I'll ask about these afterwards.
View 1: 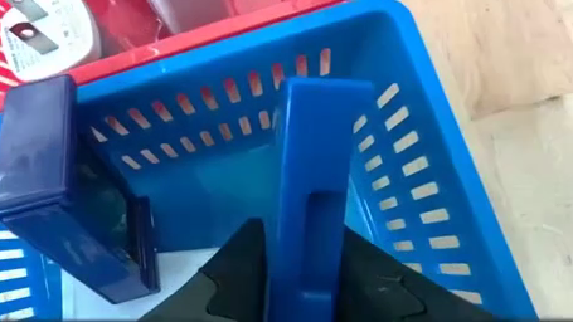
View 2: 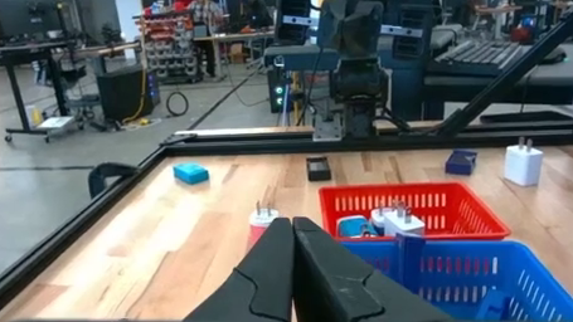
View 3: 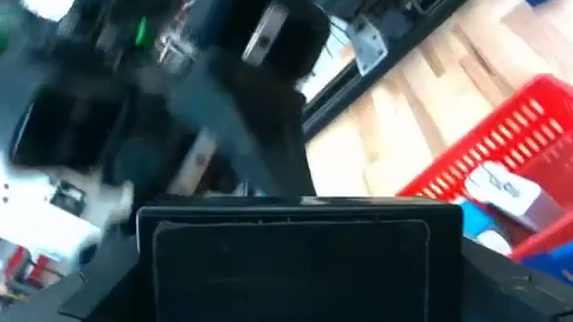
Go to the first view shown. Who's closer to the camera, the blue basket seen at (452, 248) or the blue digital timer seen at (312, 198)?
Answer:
the blue digital timer
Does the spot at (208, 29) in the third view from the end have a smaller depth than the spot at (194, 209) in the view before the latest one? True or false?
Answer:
true
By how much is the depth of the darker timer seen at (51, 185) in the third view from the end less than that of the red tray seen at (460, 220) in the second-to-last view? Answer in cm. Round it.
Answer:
36 cm
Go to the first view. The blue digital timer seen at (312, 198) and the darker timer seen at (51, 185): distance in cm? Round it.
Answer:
about 5 cm
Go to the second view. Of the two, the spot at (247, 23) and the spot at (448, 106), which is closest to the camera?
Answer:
the spot at (448, 106)
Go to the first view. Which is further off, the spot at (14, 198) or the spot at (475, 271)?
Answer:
the spot at (475, 271)
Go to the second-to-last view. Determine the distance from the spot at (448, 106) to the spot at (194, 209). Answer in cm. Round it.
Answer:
about 72 cm
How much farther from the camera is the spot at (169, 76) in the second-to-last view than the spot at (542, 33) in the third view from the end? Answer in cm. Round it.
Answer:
465 cm
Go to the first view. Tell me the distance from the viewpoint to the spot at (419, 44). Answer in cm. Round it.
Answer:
about 10 cm
